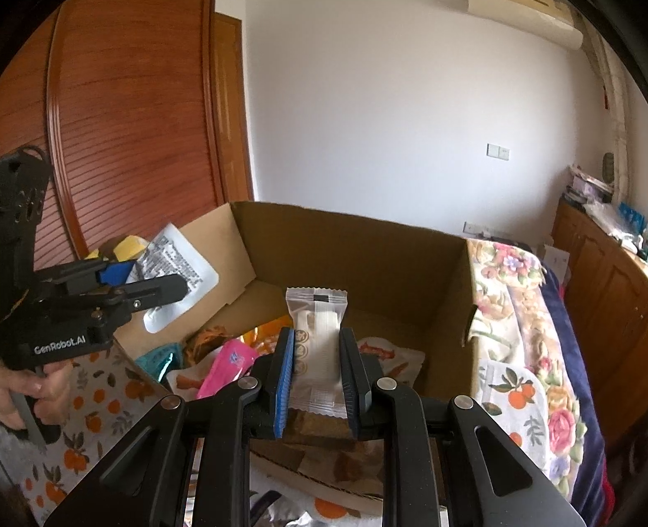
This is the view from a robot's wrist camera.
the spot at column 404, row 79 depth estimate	1320 mm
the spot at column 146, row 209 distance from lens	735 mm
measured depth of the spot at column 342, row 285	315 mm
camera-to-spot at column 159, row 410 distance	56 mm
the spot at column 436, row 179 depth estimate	1600 mm
